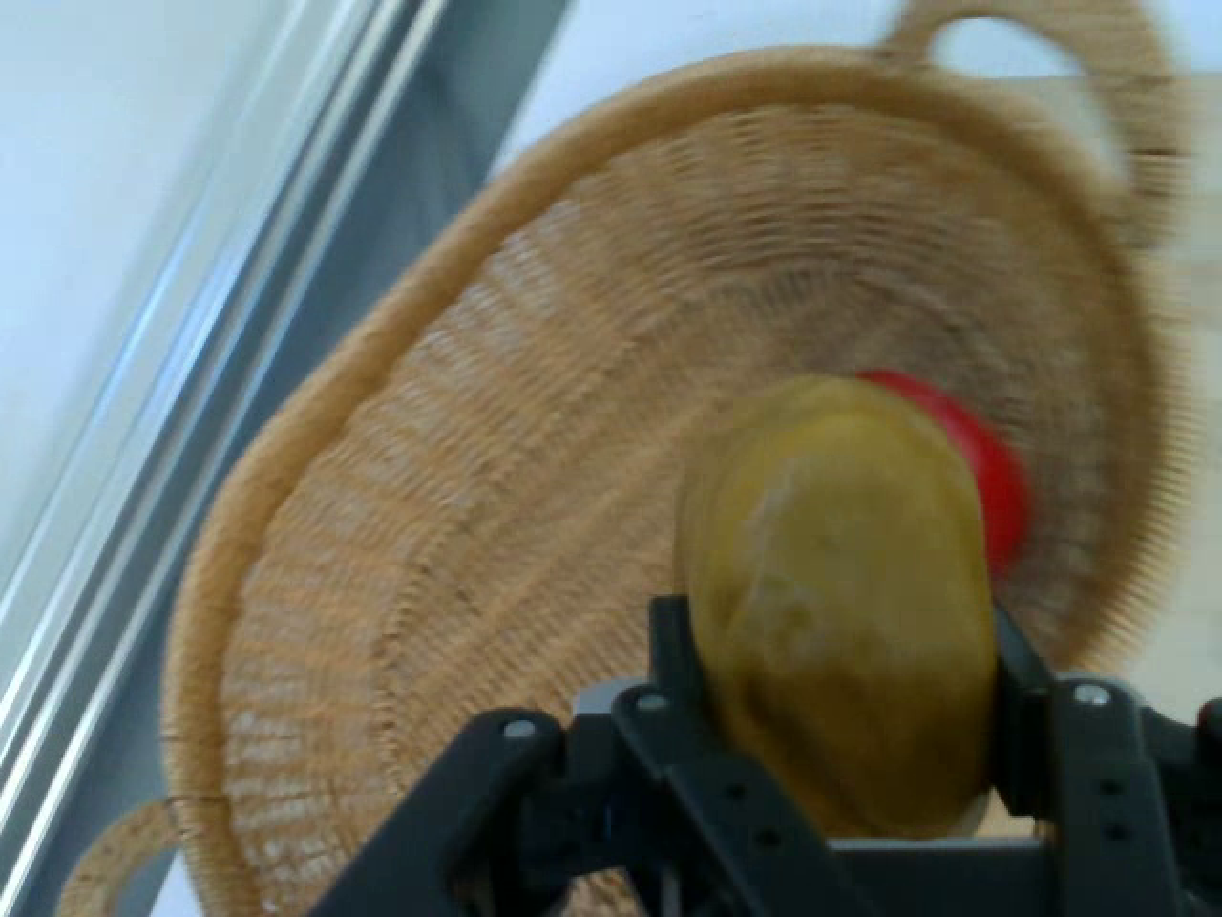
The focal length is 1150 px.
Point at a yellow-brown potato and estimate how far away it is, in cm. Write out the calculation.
Pixel: (833, 574)
Edge pixels: (694, 626), (988, 592)
Size in pixels = sqrt((988 - 694)^2 + (626 - 592)^2) = 296 px
Real size ≈ 4.0 cm
Distance from the camera = focal length * real size / size in pixels = 1150 * 4.0 / 296 = 15.5 cm
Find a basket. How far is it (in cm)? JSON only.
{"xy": [434, 545], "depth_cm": 46.2}
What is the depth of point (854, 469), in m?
0.155
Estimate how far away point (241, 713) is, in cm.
43.2
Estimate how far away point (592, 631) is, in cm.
43.1
